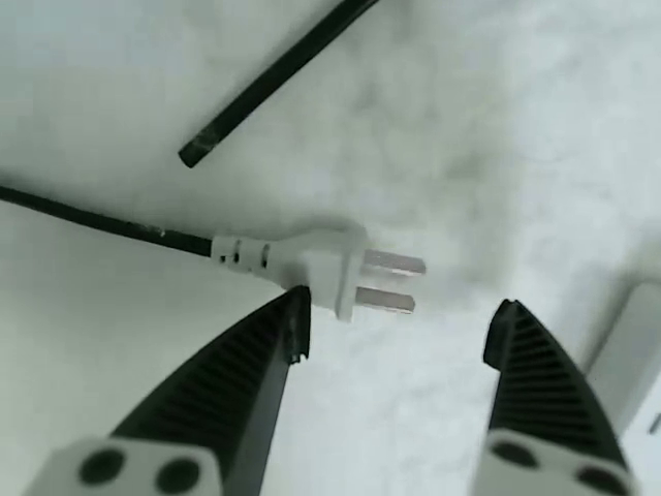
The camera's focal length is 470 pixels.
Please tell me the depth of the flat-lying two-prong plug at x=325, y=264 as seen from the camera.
~11.7 cm
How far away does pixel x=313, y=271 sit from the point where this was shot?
~11.8 cm
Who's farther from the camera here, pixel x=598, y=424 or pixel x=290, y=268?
pixel x=290, y=268
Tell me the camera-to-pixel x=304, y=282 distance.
~12.0 cm
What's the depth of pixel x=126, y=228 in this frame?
~12.0 cm
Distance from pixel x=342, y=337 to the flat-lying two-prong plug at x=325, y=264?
~2.6 cm
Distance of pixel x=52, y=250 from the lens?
~12.4 cm
